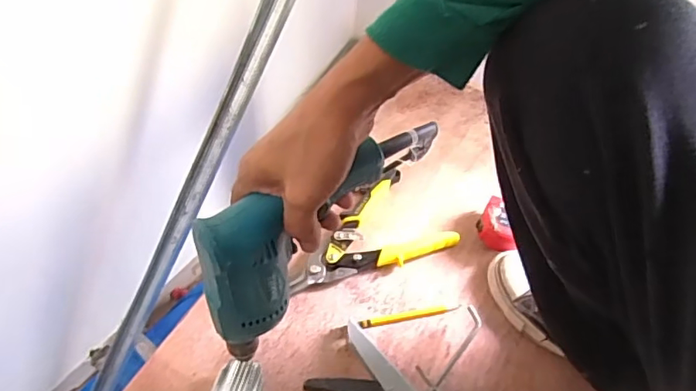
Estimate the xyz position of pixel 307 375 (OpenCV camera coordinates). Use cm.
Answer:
(-4.6, 20.6, 61.8)

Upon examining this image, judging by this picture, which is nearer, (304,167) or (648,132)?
(648,132)

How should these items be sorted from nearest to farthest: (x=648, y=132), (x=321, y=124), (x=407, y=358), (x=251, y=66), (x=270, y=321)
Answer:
1. (x=648, y=132)
2. (x=321, y=124)
3. (x=270, y=321)
4. (x=407, y=358)
5. (x=251, y=66)

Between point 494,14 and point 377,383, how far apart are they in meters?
0.407

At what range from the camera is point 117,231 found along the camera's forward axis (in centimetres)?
109.9

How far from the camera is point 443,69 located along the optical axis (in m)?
0.381

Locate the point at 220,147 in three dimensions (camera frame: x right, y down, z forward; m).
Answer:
(-0.213, -0.079, 0.899)

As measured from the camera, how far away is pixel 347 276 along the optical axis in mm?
675

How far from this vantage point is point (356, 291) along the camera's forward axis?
2.217 feet

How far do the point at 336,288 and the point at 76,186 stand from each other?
58.8 cm

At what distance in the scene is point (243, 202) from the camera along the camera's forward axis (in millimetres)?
428

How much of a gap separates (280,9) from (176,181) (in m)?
0.475

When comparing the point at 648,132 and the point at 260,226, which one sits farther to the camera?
the point at 260,226

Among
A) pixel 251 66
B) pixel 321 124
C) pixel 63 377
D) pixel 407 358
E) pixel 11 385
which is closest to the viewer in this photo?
pixel 321 124

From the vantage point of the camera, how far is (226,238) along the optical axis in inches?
16.09

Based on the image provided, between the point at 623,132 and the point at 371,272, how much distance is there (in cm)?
40.5

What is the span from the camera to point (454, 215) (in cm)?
74.8

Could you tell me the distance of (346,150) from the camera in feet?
1.305

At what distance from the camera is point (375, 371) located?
1.968 ft

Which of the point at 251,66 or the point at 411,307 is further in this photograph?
the point at 251,66

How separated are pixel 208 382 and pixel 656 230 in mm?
475

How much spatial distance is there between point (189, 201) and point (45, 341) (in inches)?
18.18

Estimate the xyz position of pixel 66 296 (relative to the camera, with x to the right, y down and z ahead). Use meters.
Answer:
(-0.568, 0.203, 1.092)
